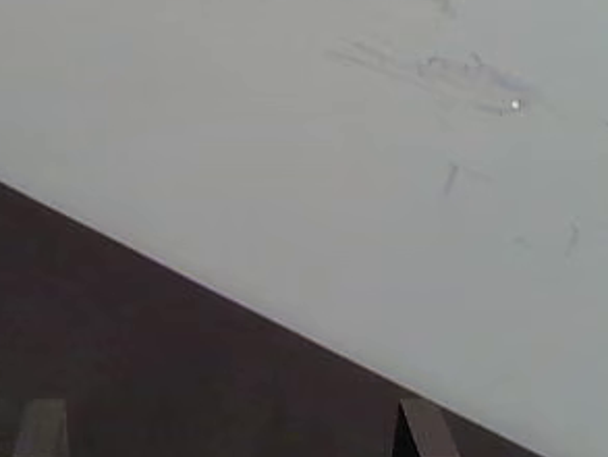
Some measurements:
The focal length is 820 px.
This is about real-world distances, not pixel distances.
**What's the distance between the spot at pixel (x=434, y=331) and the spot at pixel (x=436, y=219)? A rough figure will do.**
About 6cm.

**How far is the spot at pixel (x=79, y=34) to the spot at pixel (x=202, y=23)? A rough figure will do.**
About 7cm.

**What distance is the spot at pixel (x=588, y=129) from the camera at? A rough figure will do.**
About 39cm.

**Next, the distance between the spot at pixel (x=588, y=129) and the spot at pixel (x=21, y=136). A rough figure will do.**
About 29cm.

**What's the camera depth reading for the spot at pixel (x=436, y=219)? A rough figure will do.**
About 42cm.

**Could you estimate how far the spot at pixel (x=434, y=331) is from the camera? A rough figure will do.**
About 44cm.

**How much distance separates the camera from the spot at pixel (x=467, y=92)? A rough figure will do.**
About 39cm.

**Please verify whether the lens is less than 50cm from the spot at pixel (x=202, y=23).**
Yes.

